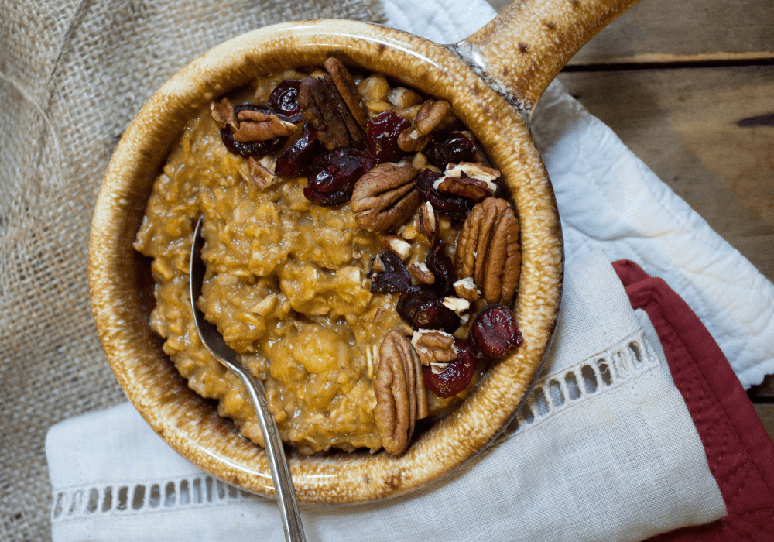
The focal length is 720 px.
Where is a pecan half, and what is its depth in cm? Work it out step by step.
Position in the image: (398, 392)
Endpoints: (397, 453), (398, 331)
Span in the image = √((398 − 397)² + (453 − 331)²) = 122 px
Actual span ≈ 3.3 cm
Distance = focal length × actual span ÷ span in the image = 720 × 3.3 ÷ 122 = 19.5 cm
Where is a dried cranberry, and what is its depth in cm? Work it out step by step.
Position in the image: (337, 176)
Endpoints: (306, 198), (366, 152)
Span in the image = √((366 − 306)² + (198 − 152)²) = 76 px
Actual span ≈ 2.0 cm
Distance = focal length × actual span ÷ span in the image = 720 × 2.0 ÷ 76 = 18.9 cm
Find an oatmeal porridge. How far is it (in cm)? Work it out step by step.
Position in the image: (336, 257)
Endpoints: (227, 96), (441, 415)
Span in the image = √((441 − 227)² + (415 − 96)²) = 384 px
Actual span ≈ 10.5 cm
Distance = focal length × actual span ÷ span in the image = 720 × 10.5 ÷ 384 = 19.7 cm
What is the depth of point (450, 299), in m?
0.191
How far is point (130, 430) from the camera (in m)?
0.242
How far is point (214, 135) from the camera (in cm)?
20.7
